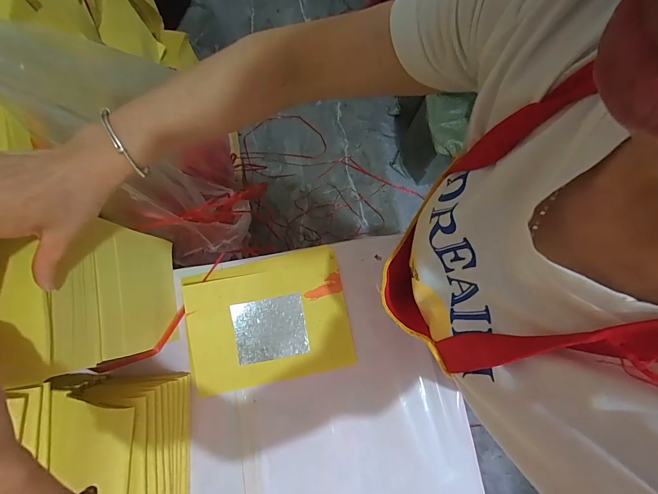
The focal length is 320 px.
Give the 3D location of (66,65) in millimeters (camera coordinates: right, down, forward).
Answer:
(-310, -213, 378)

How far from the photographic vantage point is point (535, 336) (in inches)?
7.39

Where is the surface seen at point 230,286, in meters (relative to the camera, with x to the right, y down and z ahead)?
(-0.147, 0.058, 0.477)

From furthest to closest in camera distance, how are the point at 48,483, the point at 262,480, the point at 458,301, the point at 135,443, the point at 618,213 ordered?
the point at 262,480 → the point at 135,443 → the point at 458,301 → the point at 48,483 → the point at 618,213

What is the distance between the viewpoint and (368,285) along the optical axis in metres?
0.498

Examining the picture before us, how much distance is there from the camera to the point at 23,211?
22.2cm

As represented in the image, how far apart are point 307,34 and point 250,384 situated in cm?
43.0

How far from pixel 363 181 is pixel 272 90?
122.5 centimetres

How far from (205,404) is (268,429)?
3.83 inches

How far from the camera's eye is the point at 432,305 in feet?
0.866

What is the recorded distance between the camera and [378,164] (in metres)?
1.518

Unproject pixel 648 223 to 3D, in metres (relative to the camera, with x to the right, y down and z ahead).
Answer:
(0.137, -0.010, 0.137)

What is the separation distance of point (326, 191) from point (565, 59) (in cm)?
132.2

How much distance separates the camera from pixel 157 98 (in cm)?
25.9

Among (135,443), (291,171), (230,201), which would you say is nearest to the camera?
(135,443)

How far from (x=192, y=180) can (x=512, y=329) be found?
540 mm

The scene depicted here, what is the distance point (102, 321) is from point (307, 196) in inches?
46.24

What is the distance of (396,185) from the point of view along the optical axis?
1473mm

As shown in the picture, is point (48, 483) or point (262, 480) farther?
point (262, 480)

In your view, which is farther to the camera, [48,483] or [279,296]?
[279,296]

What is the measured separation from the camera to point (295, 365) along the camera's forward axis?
1.531 ft

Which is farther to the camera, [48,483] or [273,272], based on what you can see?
[273,272]

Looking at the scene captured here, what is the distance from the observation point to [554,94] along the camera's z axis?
0.172m
